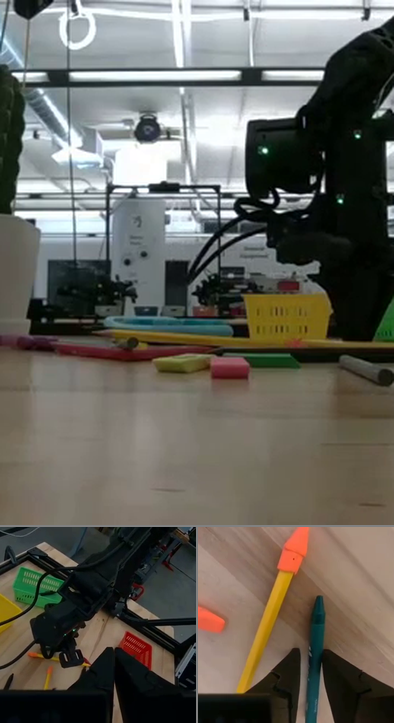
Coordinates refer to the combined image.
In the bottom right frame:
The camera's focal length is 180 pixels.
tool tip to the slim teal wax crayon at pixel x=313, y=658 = 0.012 m
